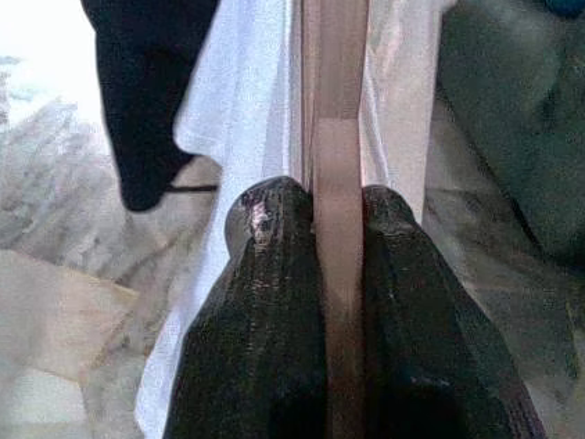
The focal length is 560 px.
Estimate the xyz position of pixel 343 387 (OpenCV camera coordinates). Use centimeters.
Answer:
(0.6, 2.0, 6.8)

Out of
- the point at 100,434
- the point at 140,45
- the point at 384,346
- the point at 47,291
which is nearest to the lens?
the point at 384,346

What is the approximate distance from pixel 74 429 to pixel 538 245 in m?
0.929

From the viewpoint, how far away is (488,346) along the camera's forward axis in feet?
0.206

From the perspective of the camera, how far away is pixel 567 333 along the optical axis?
1005 millimetres

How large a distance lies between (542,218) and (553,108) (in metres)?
0.213

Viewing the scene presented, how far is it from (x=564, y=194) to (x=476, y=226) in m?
0.212

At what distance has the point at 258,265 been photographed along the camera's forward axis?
0.224ft

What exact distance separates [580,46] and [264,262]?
103.9cm

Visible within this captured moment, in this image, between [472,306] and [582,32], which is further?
[582,32]

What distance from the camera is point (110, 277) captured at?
1.058m

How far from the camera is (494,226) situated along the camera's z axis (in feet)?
3.958

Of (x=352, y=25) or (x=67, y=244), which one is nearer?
(x=352, y=25)

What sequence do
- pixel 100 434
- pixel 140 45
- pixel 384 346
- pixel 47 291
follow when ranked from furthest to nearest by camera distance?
1. pixel 47 291
2. pixel 100 434
3. pixel 140 45
4. pixel 384 346

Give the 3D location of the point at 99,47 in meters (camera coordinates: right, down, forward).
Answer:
(-0.188, -0.167, 0.533)

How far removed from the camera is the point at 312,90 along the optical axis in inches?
3.25

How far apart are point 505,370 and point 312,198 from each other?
3.3 cm

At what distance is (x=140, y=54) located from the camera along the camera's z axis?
556 millimetres

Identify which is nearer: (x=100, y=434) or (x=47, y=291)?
(x=100, y=434)

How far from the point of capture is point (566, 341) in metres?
0.993

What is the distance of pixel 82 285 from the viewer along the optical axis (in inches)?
40.87

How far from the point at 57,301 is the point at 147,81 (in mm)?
593

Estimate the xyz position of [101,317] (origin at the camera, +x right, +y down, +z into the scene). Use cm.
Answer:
(-33.7, 17.3, 98.9)
